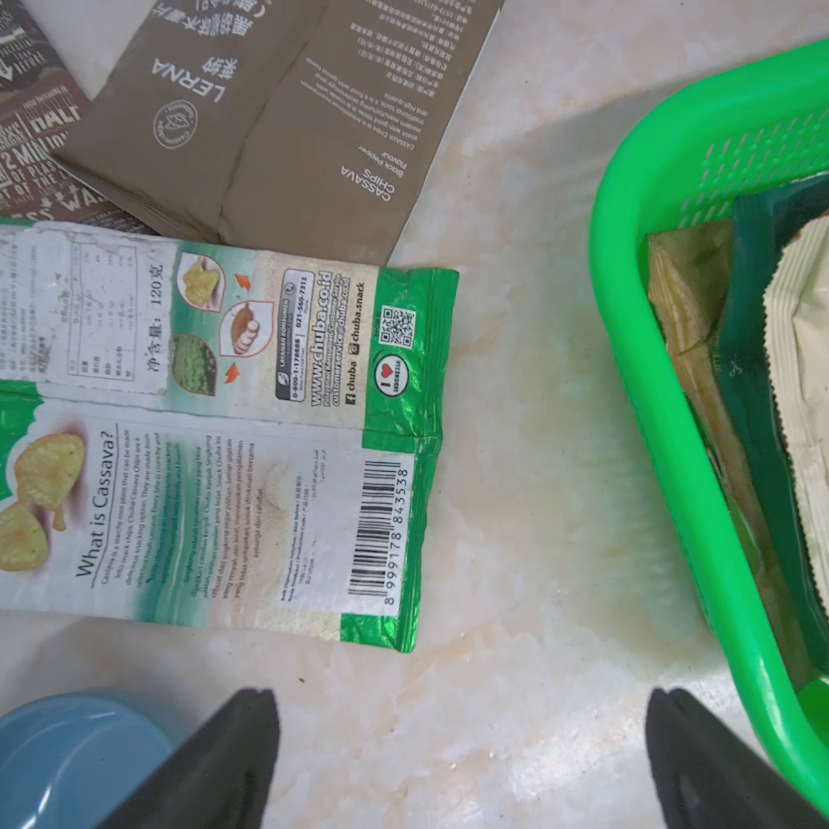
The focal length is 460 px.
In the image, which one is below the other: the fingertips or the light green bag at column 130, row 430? The fingertips
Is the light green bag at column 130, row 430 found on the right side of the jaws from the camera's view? No
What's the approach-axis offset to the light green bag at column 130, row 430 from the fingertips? 0.149 m
